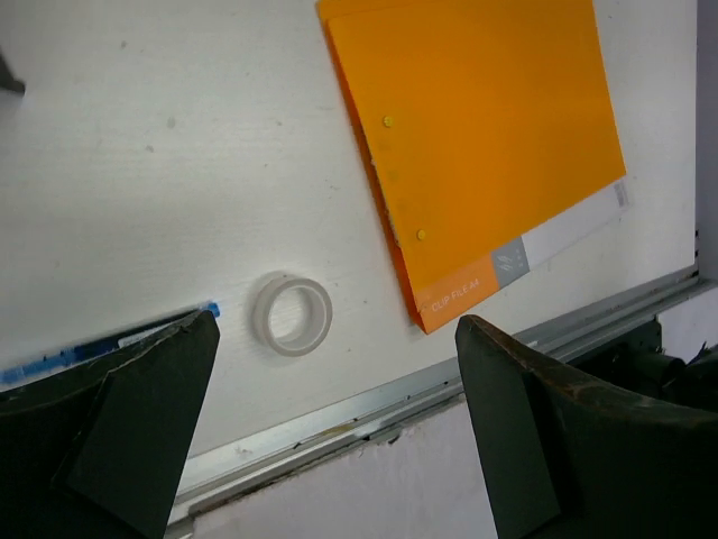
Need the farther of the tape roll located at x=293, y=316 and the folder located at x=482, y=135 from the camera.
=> The folder
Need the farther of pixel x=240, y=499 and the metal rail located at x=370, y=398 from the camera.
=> The metal rail located at x=370, y=398
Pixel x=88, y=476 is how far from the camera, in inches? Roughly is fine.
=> 3 in
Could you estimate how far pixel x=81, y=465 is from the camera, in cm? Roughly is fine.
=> 8 cm
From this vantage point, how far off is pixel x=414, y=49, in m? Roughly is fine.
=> 0.33 m
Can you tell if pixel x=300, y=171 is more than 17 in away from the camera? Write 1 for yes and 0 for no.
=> 0
